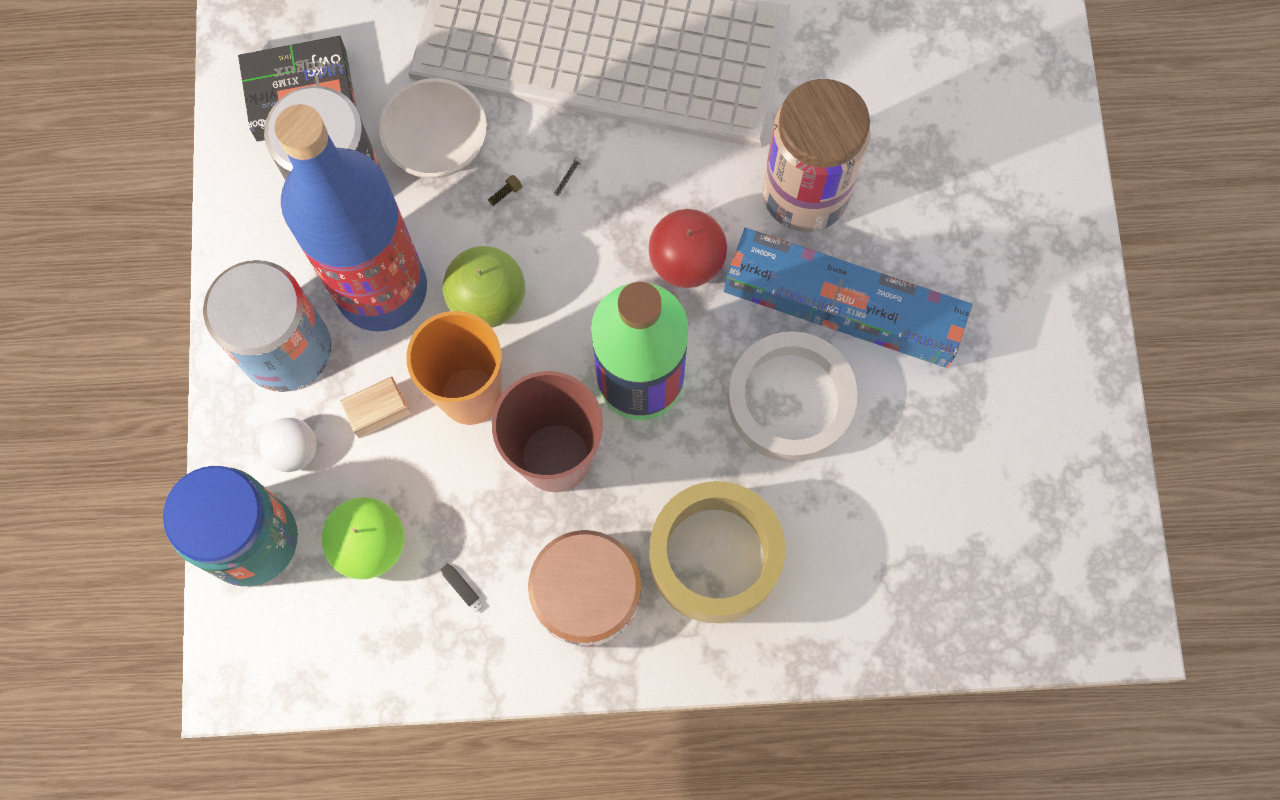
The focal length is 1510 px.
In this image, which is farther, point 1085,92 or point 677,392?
point 1085,92

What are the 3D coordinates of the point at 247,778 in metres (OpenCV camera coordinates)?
(-0.472, 0.455, 1.813)

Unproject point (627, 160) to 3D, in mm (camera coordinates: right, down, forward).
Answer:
(-10, -199, 1256)

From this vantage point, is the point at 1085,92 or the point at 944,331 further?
the point at 1085,92

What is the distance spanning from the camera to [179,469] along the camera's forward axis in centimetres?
191.2

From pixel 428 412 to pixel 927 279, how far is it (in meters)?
0.418

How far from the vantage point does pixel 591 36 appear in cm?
126.7

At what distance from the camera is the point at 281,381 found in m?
1.172

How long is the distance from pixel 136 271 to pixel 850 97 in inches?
46.92

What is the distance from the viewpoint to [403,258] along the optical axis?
1.123 m

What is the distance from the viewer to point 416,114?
125.9 centimetres

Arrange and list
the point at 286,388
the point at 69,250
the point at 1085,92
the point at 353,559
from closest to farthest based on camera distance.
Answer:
the point at 353,559, the point at 286,388, the point at 1085,92, the point at 69,250

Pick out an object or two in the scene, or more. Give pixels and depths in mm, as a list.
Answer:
- jar [230,526]: 1063 mm
- plug [461,587]: 1157 mm

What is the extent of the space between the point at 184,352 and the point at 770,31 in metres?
1.010

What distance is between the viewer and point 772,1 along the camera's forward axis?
1280mm

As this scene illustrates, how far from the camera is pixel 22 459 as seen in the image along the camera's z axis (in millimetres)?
1916

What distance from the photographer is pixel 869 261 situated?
1.232 meters

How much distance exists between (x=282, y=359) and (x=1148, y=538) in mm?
678
